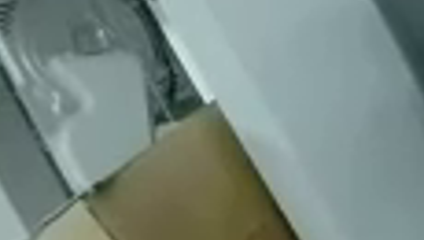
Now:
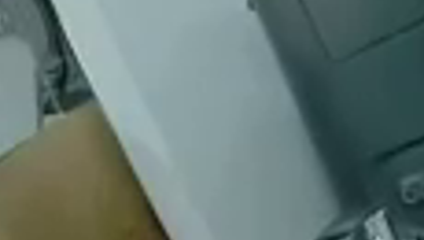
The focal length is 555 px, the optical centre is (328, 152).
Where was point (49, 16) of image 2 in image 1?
[153, 27]
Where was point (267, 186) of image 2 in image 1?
[393, 177]
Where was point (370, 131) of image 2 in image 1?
out of view
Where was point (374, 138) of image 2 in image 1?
out of view
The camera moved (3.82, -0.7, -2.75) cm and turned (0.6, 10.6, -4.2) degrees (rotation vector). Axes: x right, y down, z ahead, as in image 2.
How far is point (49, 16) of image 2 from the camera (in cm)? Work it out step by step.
Match in image 1: (153, 27)
Lens distortion: too large to triangulate
Estimated depth: about 170.1 cm
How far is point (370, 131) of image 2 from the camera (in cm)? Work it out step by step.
Match in image 1: out of view, so can't triangulate
Estimated depth: about 71.5 cm
